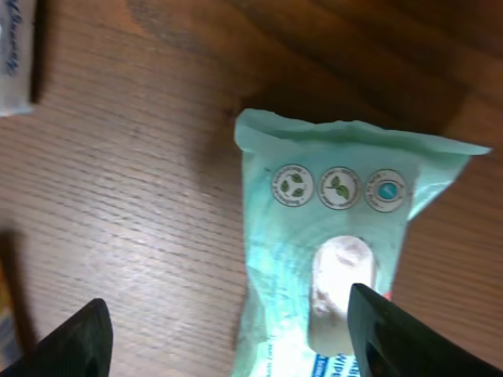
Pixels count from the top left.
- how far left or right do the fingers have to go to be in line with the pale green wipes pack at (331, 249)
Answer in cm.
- right 3.7 centimeters
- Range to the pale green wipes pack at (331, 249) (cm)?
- 11.6 centimeters
